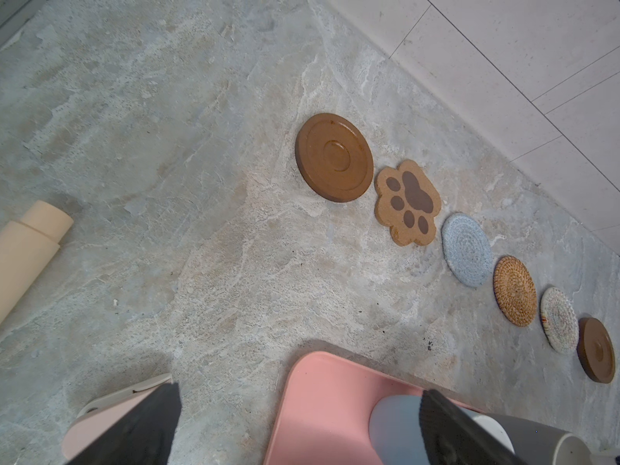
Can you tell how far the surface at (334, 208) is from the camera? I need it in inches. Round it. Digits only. 13
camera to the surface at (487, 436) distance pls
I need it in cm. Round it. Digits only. 7
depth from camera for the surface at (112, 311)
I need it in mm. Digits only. 205
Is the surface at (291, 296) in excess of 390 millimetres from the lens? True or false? false
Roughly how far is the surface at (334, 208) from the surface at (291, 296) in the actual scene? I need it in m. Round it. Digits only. 0.12
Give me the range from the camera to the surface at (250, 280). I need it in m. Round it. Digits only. 0.26
